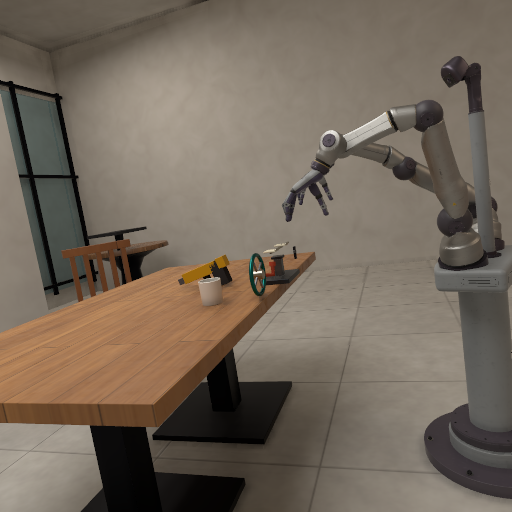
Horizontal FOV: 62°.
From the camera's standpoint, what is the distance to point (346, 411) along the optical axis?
220.6cm

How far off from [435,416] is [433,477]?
1.486ft

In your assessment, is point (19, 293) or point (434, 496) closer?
point (434, 496)

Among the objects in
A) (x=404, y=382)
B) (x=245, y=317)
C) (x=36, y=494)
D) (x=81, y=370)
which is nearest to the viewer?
(x=81, y=370)

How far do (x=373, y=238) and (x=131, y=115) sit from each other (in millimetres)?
4245

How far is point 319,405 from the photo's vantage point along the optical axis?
2.311m

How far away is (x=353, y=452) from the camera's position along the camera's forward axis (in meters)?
1.857

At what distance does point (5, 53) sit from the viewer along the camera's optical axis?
20.289ft

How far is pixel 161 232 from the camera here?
6.946 meters

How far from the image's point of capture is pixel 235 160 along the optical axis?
6.363m

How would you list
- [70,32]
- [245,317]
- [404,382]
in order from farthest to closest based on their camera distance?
[70,32], [404,382], [245,317]

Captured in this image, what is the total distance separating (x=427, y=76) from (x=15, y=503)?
5.902 m

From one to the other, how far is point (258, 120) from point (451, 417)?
5.194 meters

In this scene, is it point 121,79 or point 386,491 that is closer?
point 386,491

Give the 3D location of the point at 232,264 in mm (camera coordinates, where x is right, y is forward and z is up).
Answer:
(-145, 2603, -53)

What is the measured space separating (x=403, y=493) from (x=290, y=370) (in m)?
1.309

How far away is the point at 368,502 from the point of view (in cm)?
155.2

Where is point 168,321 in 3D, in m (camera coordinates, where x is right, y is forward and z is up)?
(-0.302, 1.452, -0.226)

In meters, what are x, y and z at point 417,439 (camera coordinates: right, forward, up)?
(0.720, 1.879, -0.818)

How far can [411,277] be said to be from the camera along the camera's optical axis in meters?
4.939

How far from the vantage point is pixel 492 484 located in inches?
58.47

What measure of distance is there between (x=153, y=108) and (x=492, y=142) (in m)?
4.857

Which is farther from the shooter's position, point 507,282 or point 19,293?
point 19,293
